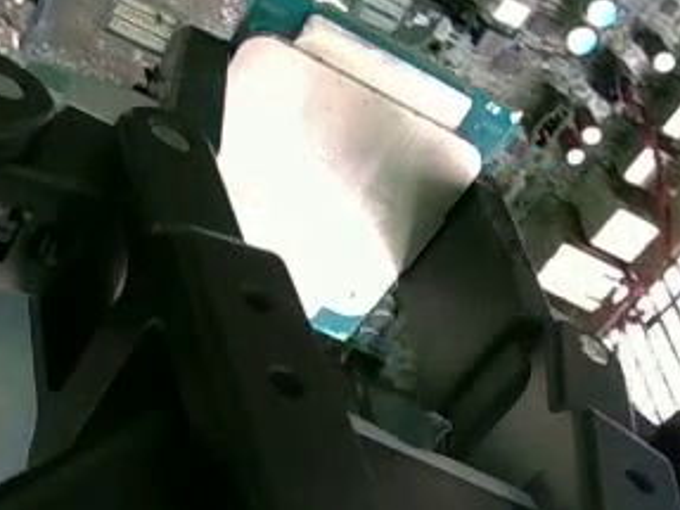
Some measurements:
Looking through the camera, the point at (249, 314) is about 8.6 centimeters away.
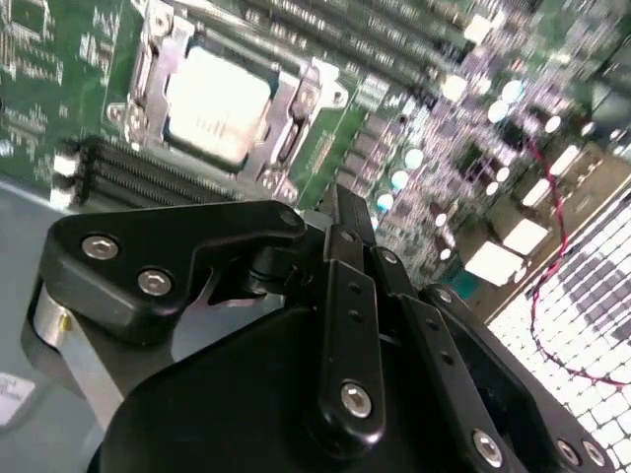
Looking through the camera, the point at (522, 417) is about 9.0 centimeters away.
